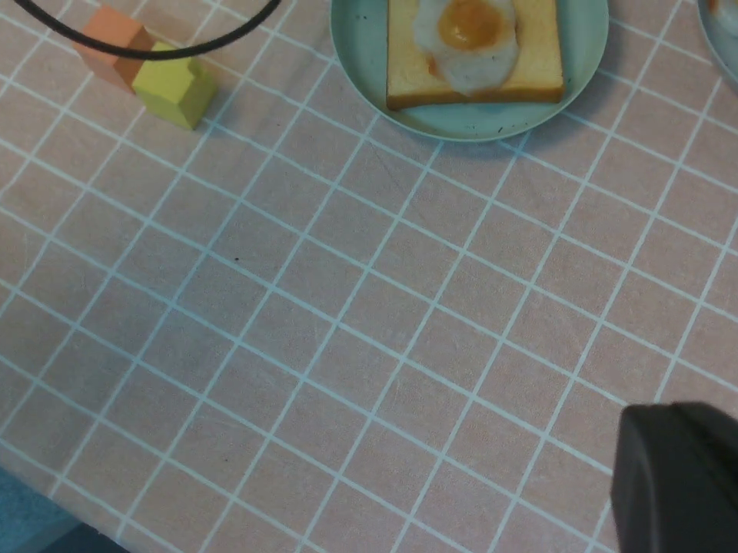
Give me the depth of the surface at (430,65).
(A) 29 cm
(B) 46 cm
B

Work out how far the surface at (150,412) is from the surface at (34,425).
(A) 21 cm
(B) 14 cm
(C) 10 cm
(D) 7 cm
D

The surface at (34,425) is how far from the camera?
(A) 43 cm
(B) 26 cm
A

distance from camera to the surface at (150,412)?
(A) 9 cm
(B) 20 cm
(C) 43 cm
C

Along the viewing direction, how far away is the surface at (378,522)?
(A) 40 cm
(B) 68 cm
A

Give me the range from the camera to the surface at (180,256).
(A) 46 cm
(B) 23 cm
A

